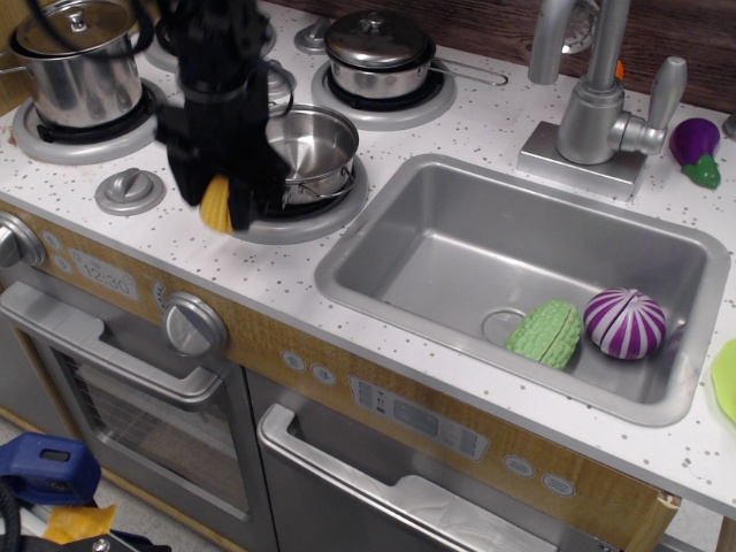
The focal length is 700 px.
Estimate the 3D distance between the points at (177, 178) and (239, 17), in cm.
14.0
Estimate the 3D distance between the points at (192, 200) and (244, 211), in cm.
5.3
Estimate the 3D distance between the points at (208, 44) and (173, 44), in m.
0.03
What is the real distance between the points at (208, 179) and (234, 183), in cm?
5.7
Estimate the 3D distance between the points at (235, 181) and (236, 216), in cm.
3.0
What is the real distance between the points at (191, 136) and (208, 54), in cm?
6.8
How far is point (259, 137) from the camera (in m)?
0.43
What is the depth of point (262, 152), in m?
0.43
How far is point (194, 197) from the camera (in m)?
0.48
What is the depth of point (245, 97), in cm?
41.0
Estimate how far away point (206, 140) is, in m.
0.42
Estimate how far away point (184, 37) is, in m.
0.37
